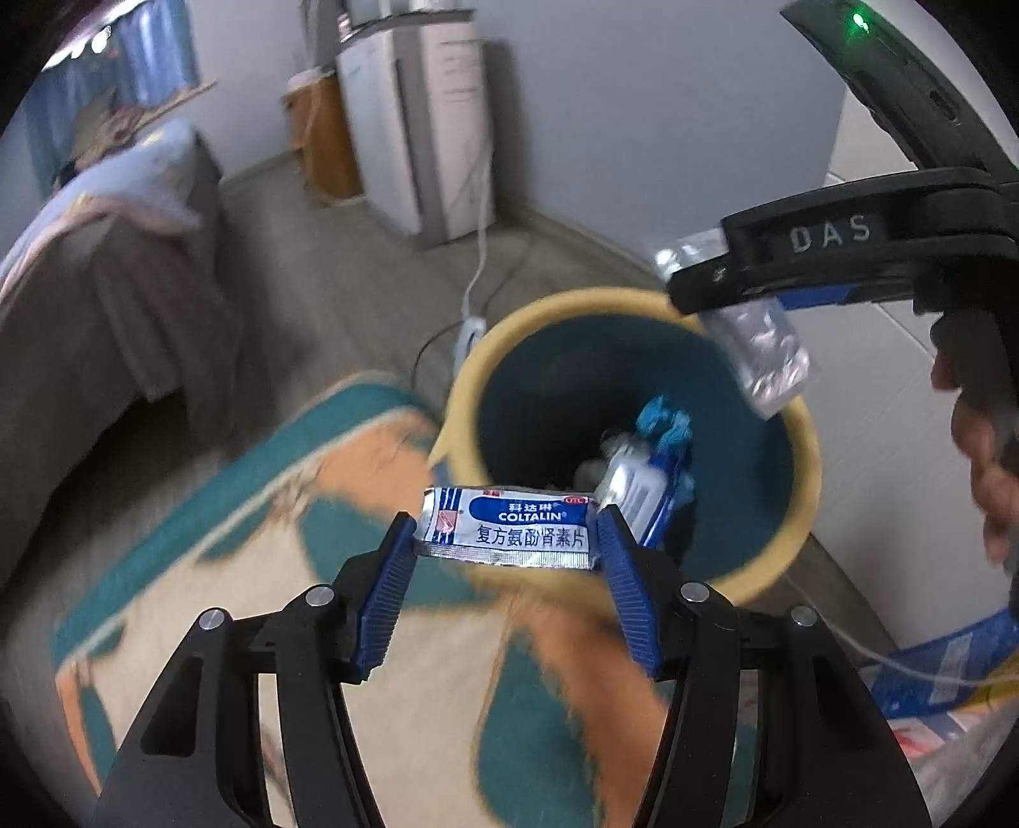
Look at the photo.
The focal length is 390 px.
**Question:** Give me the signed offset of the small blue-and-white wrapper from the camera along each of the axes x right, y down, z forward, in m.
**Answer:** -0.002, 0.031, 0.111

